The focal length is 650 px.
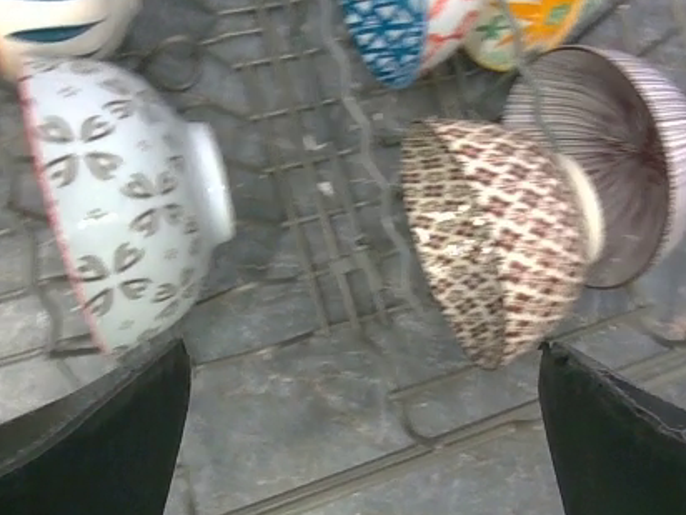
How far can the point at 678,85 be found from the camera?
1.326 ft

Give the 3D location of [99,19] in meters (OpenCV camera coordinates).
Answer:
(-0.092, -0.090, 0.254)

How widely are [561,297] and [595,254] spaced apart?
36 millimetres

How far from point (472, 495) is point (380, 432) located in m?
0.061

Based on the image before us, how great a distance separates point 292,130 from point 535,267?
0.530 feet

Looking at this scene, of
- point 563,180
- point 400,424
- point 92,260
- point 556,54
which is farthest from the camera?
point 400,424

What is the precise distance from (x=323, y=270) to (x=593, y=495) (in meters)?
0.234

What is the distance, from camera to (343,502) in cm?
32.2

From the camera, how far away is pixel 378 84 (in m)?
0.360

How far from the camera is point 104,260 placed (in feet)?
0.683

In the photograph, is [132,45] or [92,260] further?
[132,45]

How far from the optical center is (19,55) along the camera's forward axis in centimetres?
24.8

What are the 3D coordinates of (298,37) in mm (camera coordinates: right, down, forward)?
(-23, -117, 355)

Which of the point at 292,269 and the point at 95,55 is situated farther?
the point at 292,269

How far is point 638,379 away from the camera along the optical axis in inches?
14.40

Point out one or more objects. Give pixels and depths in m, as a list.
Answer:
- brown patterned bowl (495, 230): 0.232 m
- floral bowl (129, 197): 0.211 m

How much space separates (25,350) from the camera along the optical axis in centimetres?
30.4

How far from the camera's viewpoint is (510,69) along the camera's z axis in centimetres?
34.4
